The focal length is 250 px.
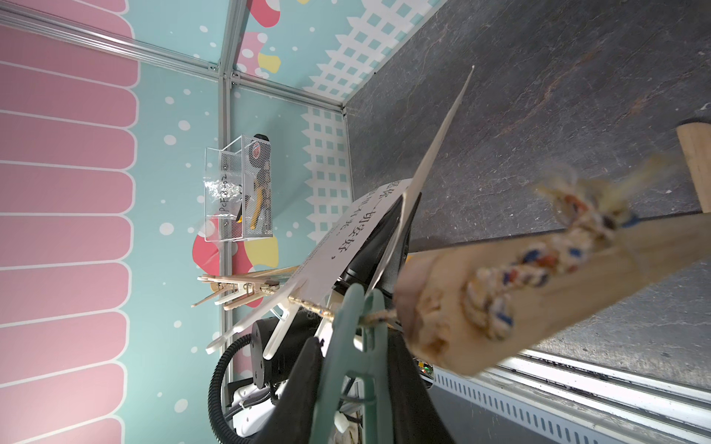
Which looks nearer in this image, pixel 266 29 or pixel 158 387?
pixel 158 387

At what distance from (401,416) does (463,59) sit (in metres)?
0.656

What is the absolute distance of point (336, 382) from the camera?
0.071 metres

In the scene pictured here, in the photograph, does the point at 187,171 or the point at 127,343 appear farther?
the point at 187,171

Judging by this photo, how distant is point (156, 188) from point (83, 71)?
0.310 meters

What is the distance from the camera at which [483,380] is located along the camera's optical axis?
498mm

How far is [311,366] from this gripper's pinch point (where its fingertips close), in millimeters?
29

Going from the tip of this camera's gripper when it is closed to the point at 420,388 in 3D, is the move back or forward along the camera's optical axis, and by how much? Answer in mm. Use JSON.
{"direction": "back", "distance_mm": 29}

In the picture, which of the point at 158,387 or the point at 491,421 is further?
the point at 158,387

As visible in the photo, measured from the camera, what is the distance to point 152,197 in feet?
2.123

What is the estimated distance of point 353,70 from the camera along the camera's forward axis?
840 mm

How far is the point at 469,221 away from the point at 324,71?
25.54 inches

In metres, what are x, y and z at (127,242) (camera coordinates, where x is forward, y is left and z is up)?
(0.605, 0.543, -0.062)

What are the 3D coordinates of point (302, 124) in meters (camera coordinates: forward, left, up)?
(0.933, 0.177, 0.319)

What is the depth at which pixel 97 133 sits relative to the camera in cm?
61.1

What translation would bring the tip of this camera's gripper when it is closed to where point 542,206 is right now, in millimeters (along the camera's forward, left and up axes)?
(327, -327, 64)

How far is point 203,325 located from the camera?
2.157 feet

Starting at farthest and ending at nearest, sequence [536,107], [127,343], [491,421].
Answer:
[127,343] > [491,421] > [536,107]

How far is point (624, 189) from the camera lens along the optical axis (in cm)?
34.4

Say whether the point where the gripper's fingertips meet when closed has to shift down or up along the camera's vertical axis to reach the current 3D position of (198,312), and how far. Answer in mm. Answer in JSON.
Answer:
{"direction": "down", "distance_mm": 188}

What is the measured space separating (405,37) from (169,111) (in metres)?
0.697

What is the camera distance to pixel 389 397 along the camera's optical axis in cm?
6.6

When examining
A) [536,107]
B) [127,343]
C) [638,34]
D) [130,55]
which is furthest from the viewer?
[130,55]

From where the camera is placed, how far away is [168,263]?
25.22 inches

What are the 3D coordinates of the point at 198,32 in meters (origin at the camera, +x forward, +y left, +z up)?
(0.657, 0.402, 0.451)

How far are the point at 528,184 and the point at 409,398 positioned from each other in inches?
19.41

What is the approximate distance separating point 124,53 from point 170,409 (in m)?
0.851
